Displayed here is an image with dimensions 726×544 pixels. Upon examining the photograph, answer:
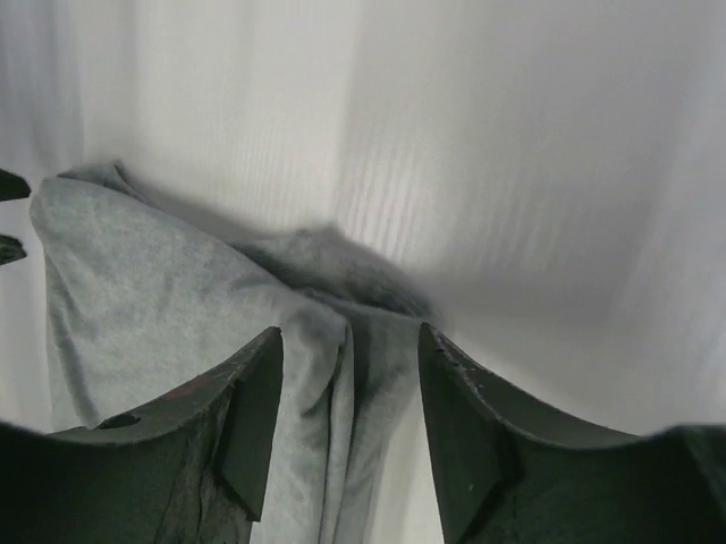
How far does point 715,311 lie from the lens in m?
0.112

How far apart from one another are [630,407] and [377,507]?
11.6cm

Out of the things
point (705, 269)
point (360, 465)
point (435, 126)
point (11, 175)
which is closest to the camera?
point (705, 269)

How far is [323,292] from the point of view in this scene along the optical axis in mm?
172

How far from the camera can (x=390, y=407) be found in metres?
0.166

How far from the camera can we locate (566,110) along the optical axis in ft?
0.395

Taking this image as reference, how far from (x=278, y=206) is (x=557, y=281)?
4.46 inches

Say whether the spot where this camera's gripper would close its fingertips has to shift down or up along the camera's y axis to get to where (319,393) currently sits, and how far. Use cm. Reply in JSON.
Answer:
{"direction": "down", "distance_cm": 2.1}

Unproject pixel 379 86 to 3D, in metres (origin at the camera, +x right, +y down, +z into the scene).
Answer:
(0.006, -0.064, 0.150)

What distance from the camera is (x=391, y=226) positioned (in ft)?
0.521

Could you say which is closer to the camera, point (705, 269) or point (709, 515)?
point (709, 515)

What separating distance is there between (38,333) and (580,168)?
42.6 cm

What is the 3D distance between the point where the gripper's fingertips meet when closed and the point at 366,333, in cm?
1.2

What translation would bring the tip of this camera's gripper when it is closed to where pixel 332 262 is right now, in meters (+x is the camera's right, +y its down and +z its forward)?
(-0.008, -0.025, 0.022)

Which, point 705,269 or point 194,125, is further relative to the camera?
point 194,125

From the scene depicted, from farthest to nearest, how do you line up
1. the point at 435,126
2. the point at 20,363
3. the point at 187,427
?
the point at 20,363 → the point at 435,126 → the point at 187,427

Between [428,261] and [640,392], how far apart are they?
7.4 cm

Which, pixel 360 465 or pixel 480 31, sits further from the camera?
pixel 360 465

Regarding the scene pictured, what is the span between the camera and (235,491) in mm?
90

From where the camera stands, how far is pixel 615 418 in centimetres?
13.0

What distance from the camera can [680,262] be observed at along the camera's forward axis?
11.3 cm

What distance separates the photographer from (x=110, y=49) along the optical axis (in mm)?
231

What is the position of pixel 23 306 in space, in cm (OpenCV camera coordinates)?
(-29.3, 2.7, 37.9)

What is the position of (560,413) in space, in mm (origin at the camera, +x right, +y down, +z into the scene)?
(37, 25, 82)

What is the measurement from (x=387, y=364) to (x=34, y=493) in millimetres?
128

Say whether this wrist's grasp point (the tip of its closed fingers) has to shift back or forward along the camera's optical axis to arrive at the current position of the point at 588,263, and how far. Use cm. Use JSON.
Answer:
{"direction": "back", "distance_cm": 2.3}
